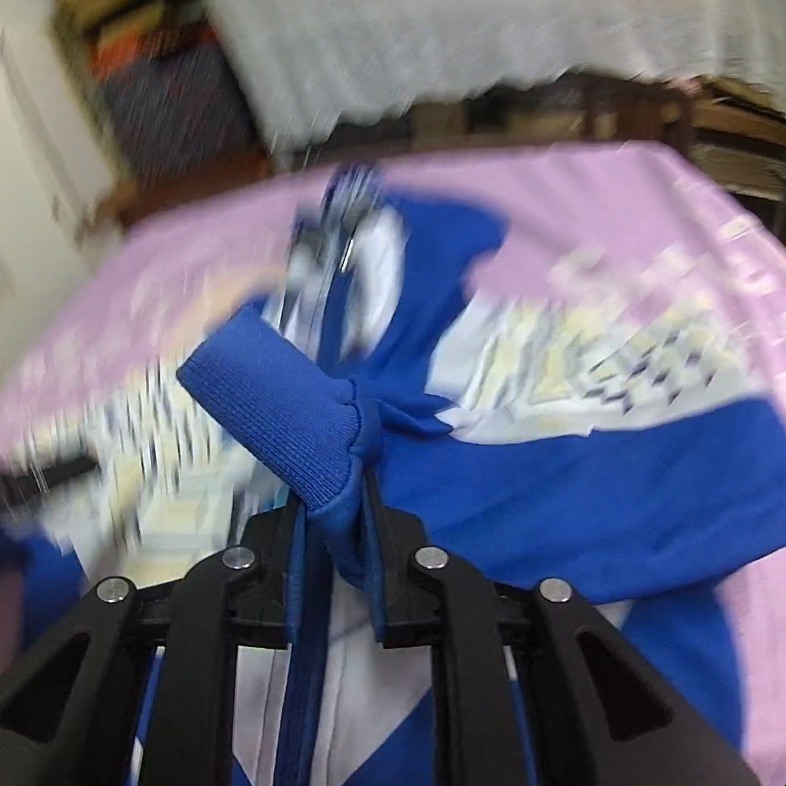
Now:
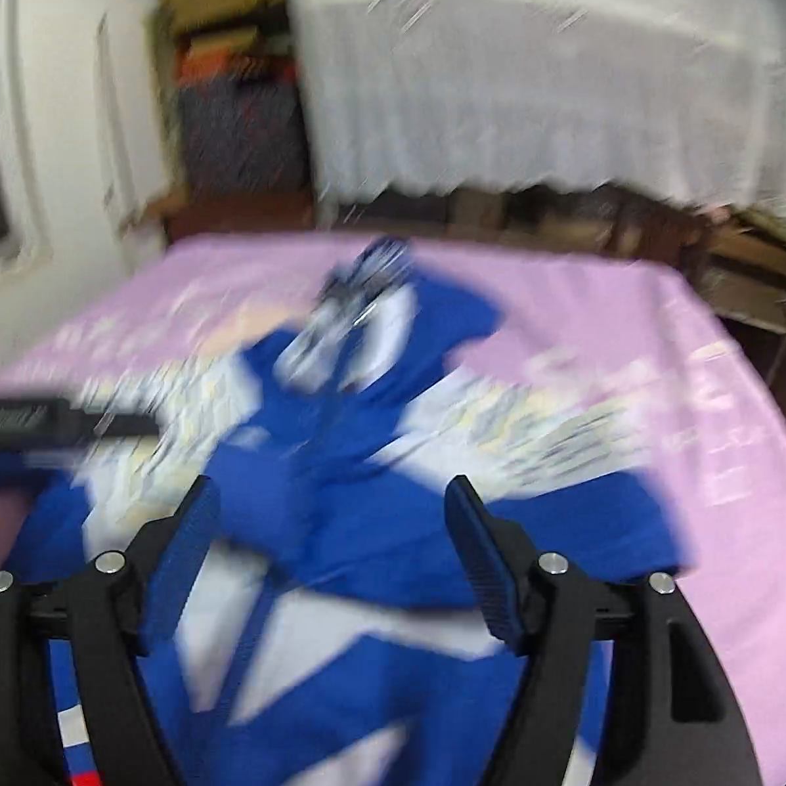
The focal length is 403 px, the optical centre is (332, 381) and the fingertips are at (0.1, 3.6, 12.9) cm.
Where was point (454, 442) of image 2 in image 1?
[501, 391]
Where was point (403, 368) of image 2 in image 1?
[412, 308]
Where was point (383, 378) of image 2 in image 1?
[392, 326]
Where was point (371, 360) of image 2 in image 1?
[372, 309]
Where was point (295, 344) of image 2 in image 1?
[268, 313]
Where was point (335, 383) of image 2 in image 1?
[335, 349]
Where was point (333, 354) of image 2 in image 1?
[319, 313]
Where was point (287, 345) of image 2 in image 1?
[259, 317]
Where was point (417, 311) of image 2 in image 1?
[407, 236]
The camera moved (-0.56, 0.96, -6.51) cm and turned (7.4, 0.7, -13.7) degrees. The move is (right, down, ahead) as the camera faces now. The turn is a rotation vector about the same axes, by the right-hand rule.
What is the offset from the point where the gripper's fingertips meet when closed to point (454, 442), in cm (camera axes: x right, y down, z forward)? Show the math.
Match in image 1: (501, 391)
Lens distortion: small
Without the rotation = (501, 391) rotated by (-7.4, -0.7, 13.7) degrees = (485, 483)
Disparity in y = 483 − 442 = 41 px
Pixels from centre = 483 − 381 = 102 px
Depth = (focal length × move down − pixels from centre × move ahead) ÷ disparity = (403 × 0.96 − 102 × (-6.51)) ÷ 41 = (386.88 − (-664.02)) ÷ 41 = 1050.9 ÷ 41 = 25.6 cm
Right of the camera ≈ 8.1 cm
Down from the camera ≈ 4.1 cm
From the fingertips = (right, down, depth) − fingertips = (8.1, 4.1, 25.6) − (0.1, 3.6, 12.9) = (8.0, 0.5, 12.7) cm
If I closed now, would that point be between the fingertips? no
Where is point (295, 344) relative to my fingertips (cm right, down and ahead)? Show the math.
Match in image 1: (268, 313)
Lens distortion: too large to triangulate
Depth ≈ 32.8 cm
Right of the camera = (x − centre x) × depth ÷ focal length = (295 − 332) × 32.8 ÷ 403 = -3.0 cm
Down from the camera = (y − centre y) × depth ÷ focal length = (344 − 381) × 32.8 ÷ 403 = -3.0 cm
From the fingertips = (right, down, depth) − fingertips = (-3.0, -3.0, 32.8) − (0.1, 3.6, 12.9) = (-3.1, -6.6, 19.9) cm
If I closed now, would that point be between the fingertips? no
